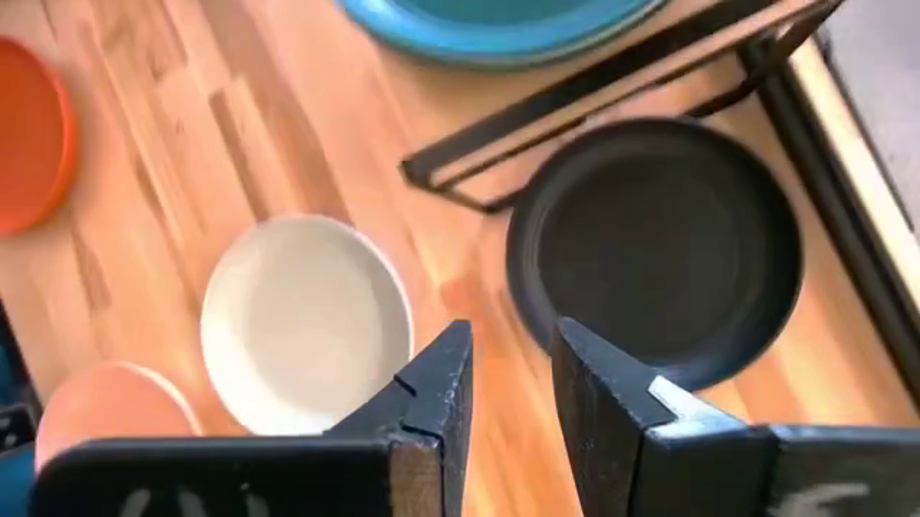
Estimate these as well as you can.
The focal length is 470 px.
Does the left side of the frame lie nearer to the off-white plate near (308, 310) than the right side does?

Yes.

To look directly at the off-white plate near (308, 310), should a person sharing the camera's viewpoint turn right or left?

Left.

